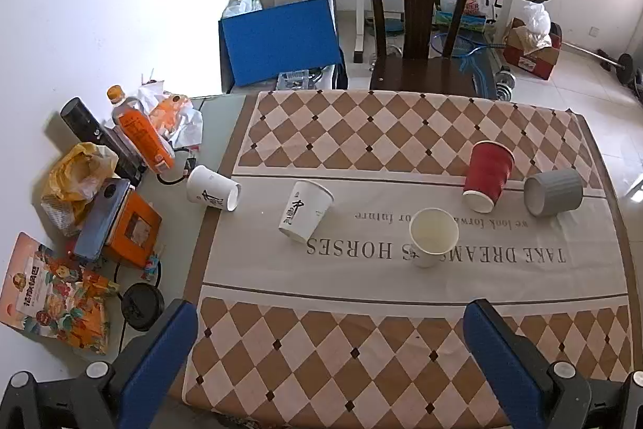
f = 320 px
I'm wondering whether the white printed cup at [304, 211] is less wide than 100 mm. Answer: yes
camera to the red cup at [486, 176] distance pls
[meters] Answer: 0.513 m
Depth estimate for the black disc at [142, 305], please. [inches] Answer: 19.4 in
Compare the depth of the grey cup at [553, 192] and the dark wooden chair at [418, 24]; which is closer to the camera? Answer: the grey cup
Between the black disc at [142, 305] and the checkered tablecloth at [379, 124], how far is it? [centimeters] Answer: 59.4 cm
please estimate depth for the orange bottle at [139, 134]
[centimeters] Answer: 55.1 cm
